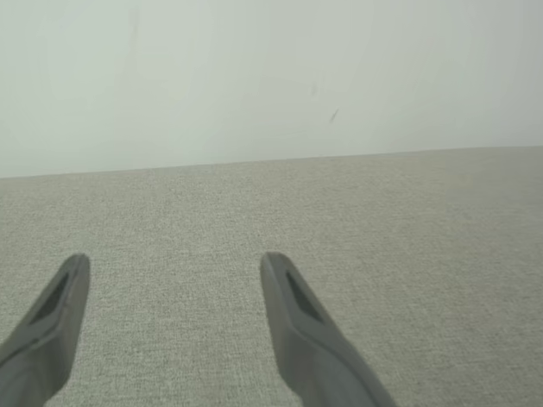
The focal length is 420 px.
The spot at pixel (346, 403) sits 7.0 cm from the camera.
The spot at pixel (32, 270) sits 25.7 cm from the camera.
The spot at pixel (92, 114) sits 55.6 cm from the camera.
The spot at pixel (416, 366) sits 22.2 cm from the camera.
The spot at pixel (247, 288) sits 25.6 cm from the camera.
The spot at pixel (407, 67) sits 64.4 cm from the camera.
